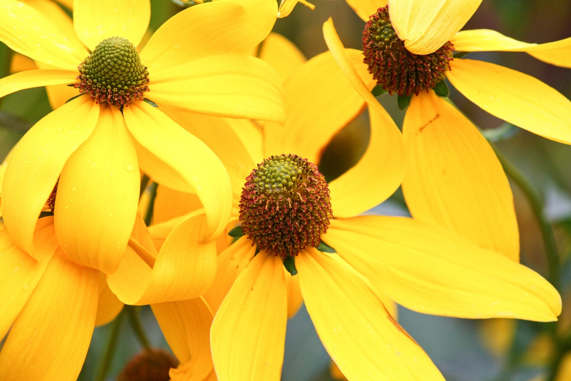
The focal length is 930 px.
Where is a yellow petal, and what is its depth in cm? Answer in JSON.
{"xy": [442, 271], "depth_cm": 17.9}
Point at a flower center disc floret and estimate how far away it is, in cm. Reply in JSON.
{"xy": [285, 205], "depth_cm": 18.2}
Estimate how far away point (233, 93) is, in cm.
17.5
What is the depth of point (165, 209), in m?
0.191
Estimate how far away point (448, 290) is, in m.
0.177
